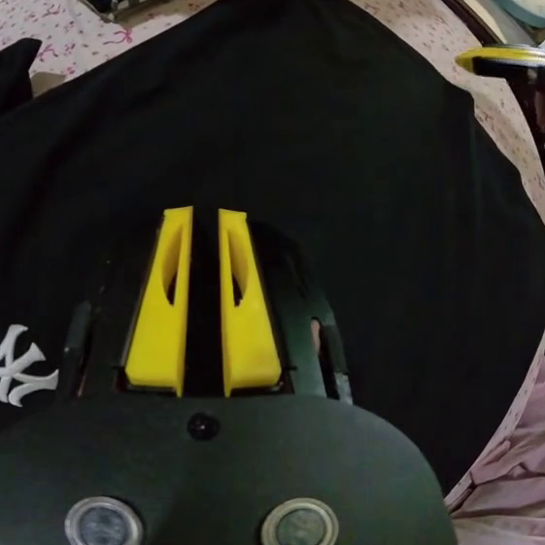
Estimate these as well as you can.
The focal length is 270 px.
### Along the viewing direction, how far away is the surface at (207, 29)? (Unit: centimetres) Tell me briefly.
Depth: 18.1 centimetres.

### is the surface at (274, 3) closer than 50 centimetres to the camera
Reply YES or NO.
YES.

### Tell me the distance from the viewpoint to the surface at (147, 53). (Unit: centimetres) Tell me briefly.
It's 16.6 centimetres away.

